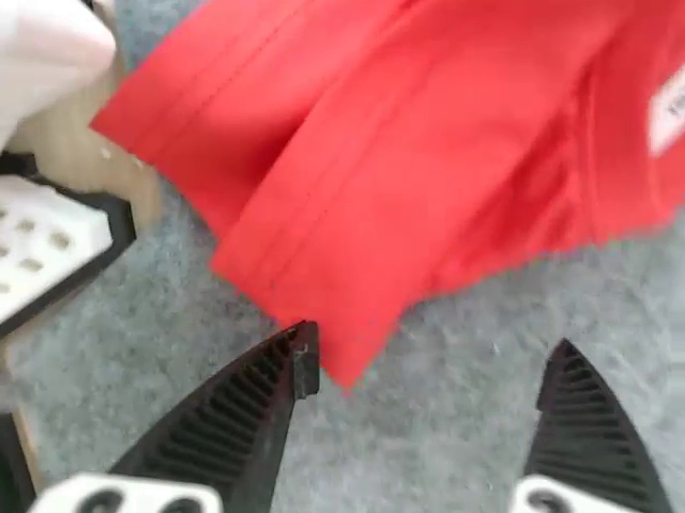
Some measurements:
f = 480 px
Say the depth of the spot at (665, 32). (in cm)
13.4 cm
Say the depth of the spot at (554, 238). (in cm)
14.9 cm
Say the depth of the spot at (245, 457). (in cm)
8.5 cm
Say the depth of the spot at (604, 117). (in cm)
14.1 cm
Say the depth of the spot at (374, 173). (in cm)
14.0 cm
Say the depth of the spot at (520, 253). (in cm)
15.0 cm
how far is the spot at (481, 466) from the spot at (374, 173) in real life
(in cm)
11.5 cm
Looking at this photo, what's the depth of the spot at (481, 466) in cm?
17.7 cm
